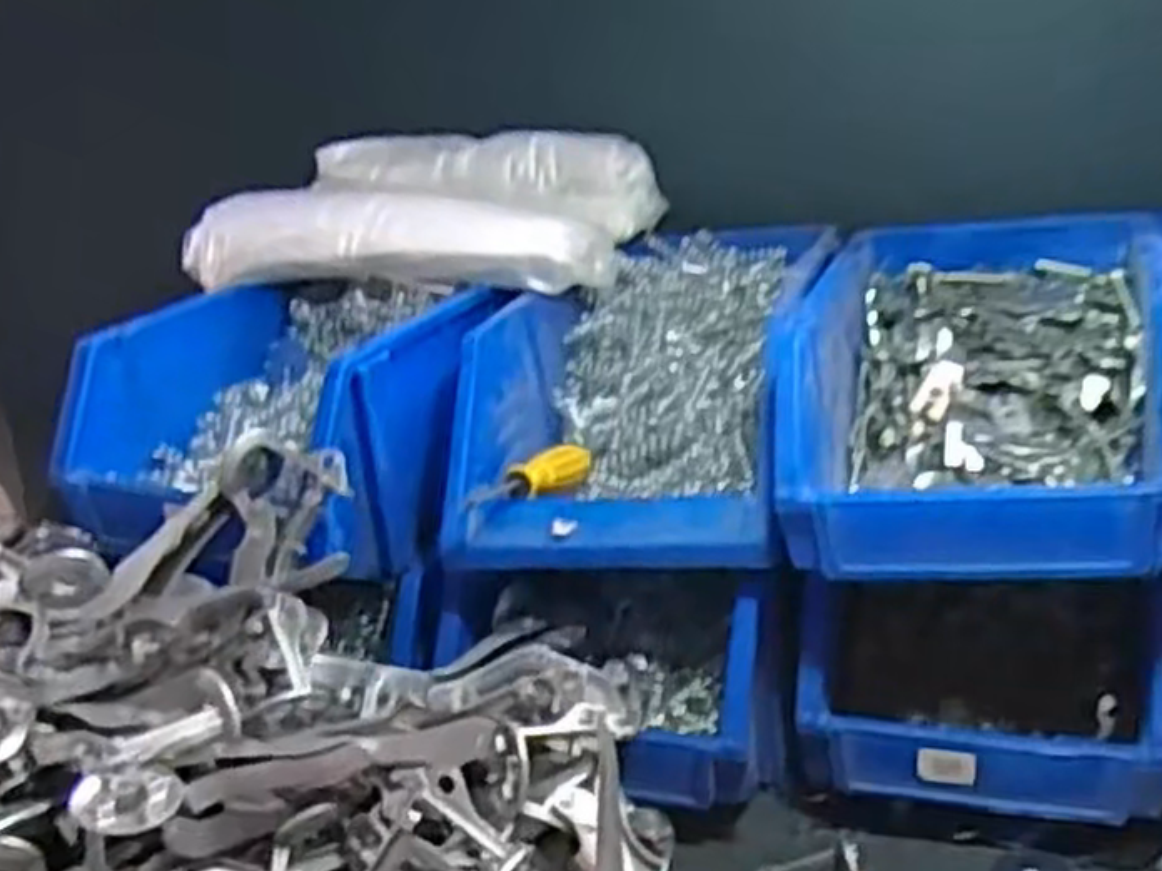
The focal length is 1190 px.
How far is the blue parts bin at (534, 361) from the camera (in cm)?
78.1
